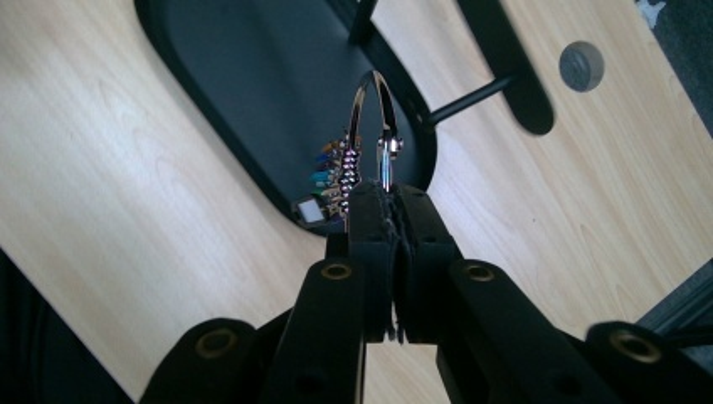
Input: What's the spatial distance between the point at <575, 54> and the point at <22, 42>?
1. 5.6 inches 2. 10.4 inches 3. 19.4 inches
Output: 3
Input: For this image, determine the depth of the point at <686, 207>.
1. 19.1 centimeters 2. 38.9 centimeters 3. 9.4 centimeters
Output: 2
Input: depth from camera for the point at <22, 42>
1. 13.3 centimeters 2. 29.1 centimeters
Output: 2
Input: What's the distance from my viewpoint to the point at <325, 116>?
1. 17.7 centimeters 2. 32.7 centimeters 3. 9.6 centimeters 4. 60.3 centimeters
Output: 2
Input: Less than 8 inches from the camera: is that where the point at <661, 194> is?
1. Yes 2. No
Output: 2
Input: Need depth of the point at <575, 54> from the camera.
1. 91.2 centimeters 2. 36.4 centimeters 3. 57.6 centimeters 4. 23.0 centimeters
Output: 2
